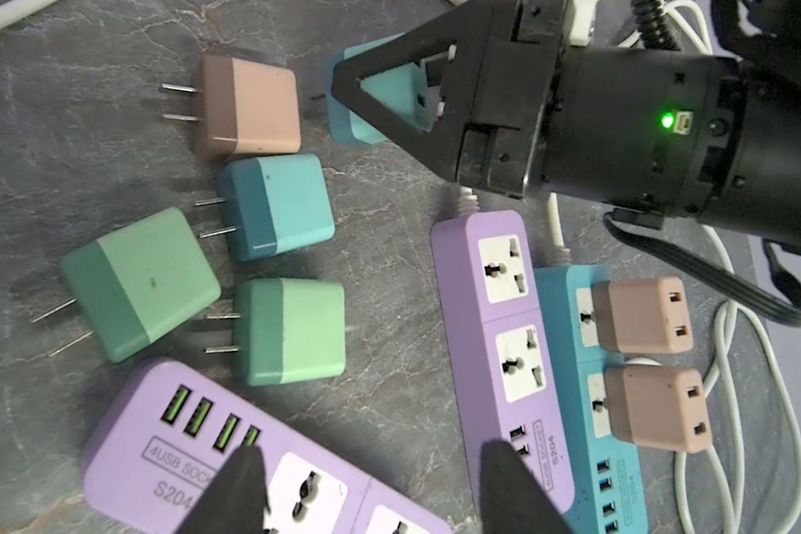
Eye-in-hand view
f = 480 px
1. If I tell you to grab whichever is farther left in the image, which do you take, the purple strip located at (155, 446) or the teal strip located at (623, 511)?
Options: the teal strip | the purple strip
the purple strip
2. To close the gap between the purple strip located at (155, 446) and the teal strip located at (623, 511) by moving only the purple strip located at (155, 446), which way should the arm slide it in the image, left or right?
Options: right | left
right
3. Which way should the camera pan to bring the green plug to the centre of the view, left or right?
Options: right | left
left
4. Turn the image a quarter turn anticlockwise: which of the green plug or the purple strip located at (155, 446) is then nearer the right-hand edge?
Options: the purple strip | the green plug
the purple strip
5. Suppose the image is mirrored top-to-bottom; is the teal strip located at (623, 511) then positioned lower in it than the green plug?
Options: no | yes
no
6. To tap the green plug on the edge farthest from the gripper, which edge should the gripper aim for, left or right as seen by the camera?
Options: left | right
left
